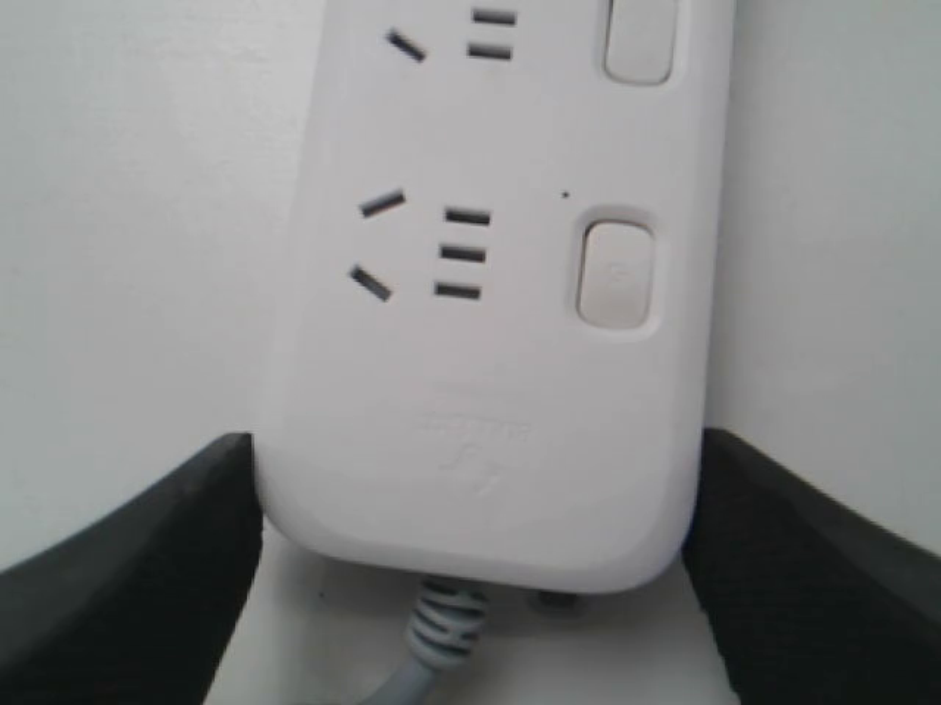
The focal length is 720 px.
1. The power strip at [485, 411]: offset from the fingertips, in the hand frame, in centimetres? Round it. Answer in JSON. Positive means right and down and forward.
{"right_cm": 0, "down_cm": -2, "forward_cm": -1}
